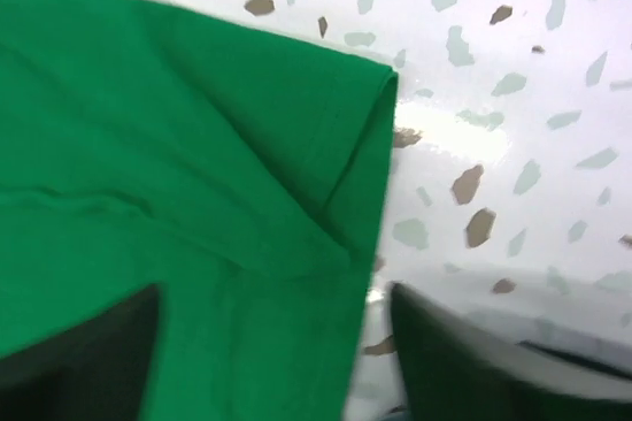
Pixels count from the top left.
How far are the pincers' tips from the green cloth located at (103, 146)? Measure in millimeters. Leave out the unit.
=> 144
